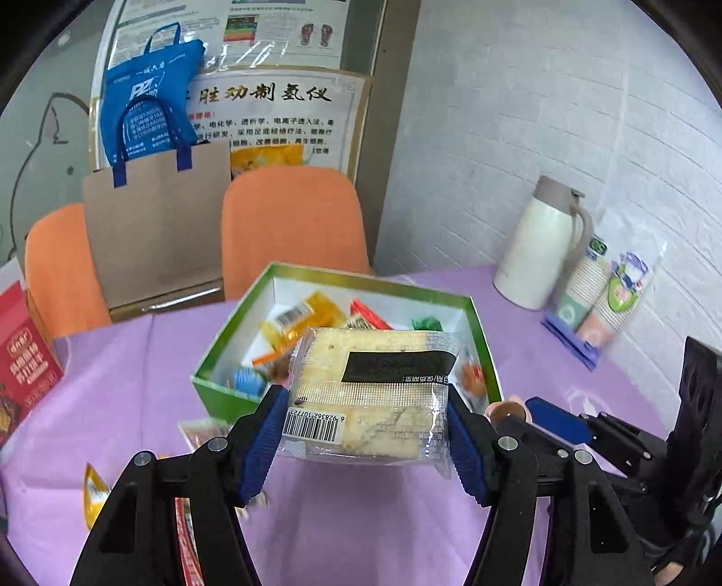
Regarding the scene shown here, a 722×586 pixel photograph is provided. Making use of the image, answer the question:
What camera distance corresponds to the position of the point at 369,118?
0.81 m

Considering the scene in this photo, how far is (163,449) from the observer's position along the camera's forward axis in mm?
199

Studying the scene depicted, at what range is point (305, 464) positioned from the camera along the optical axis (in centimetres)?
22.5

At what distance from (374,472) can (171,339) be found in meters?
0.30

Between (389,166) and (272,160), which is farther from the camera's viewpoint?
(389,166)

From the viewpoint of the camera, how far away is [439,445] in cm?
9.8

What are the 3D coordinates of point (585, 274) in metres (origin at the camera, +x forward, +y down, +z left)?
(0.371, -0.075, -0.394)

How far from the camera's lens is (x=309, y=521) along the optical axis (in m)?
0.18

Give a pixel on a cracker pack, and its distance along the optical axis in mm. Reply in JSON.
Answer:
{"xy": [370, 397], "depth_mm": 105}

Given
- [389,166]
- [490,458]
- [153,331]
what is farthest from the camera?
[389,166]

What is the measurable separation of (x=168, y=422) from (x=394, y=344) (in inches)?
10.20

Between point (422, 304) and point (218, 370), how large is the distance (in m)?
0.27

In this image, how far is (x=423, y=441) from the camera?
0.10 meters

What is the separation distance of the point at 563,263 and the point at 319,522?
548 millimetres

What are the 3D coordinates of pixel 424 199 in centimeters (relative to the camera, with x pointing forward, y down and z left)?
(83.8, -38.5, -20.5)

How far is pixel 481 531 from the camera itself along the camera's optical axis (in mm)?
181

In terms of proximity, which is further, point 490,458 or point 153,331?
point 153,331

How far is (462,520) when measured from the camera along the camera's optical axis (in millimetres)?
192
